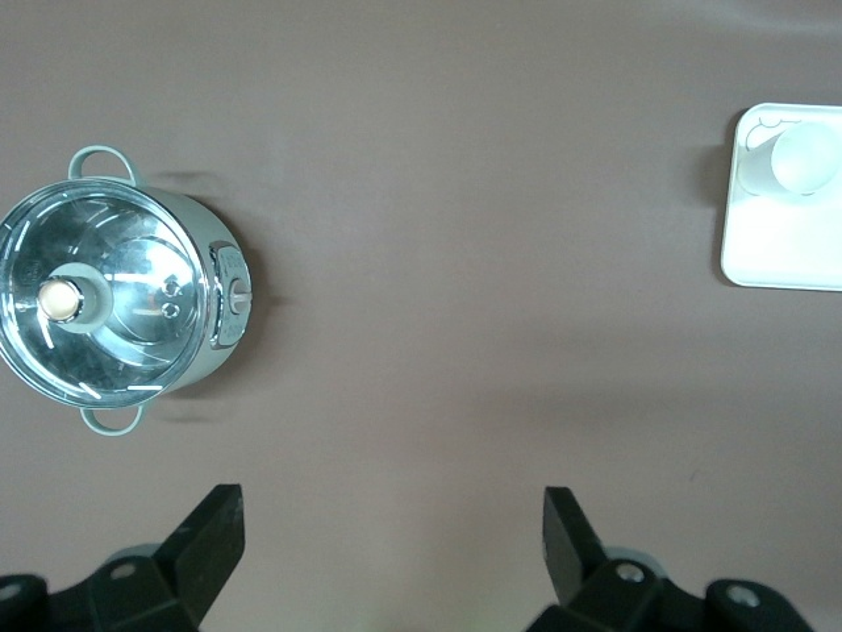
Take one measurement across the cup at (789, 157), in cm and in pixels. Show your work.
Physical span ≈ 7.0 cm
Endpoints: (788, 127), (791, 192)
Span in the image = √((791 − 788)² + (192 − 127)²) = 65 px
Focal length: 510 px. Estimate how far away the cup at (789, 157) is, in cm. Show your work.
Distance = focal length × physical span ÷ span in the image = 510 × 7.0 ÷ 65 = 54.9 cm
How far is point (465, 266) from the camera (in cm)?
64.7
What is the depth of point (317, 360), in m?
0.66
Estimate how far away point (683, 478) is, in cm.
67.1
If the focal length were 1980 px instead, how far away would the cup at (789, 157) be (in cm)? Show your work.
Distance = focal length × physical span ÷ span in the image = 1980 × 7.0 ÷ 65 = 213.2 cm
